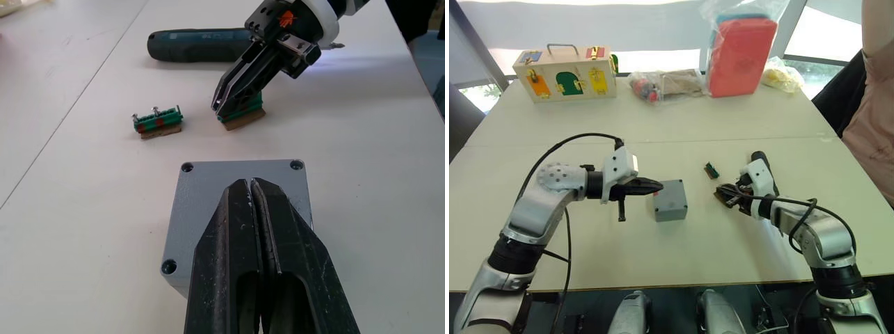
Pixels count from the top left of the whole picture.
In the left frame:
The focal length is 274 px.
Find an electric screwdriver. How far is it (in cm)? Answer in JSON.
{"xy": [198, 43], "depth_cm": 31.7}
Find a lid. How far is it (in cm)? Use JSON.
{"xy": [209, 191], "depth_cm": 15.5}
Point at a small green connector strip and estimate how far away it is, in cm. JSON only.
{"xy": [241, 112], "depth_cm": 26.3}
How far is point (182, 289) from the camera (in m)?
0.13
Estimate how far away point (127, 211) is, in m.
0.22
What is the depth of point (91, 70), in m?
0.36
